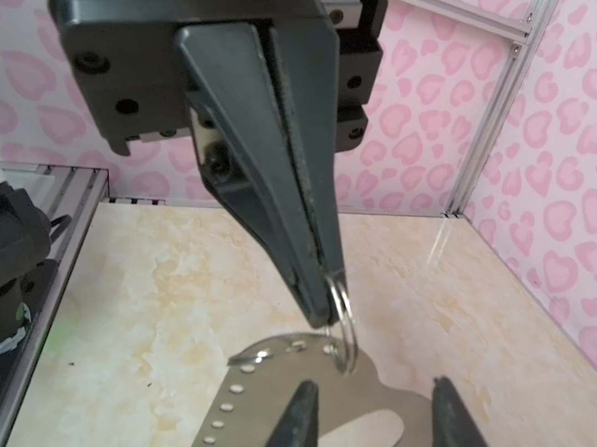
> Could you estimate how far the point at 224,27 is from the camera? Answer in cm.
10.5 cm.
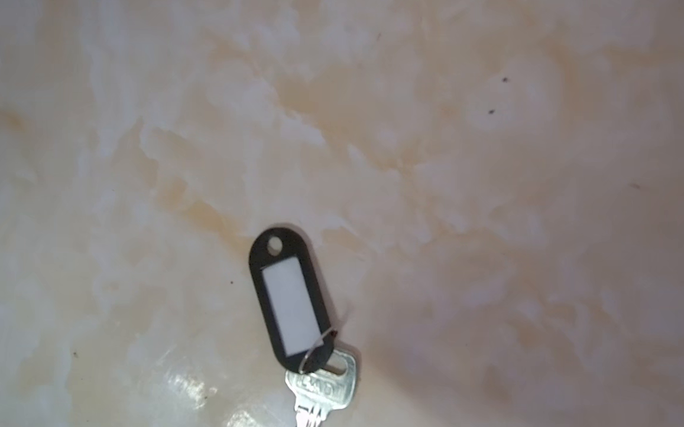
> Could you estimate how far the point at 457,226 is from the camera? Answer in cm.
13.0 cm.
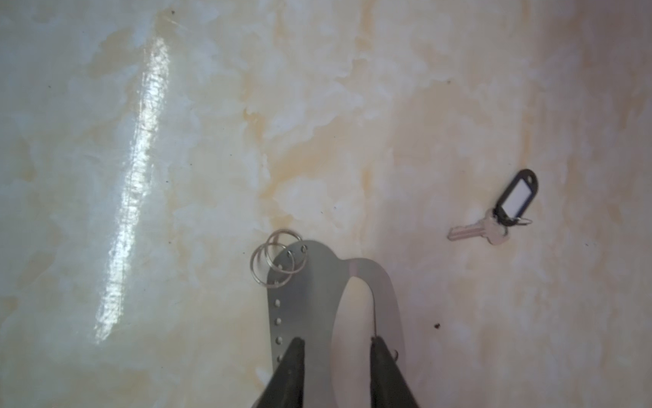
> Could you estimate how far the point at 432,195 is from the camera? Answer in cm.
17.2 cm.
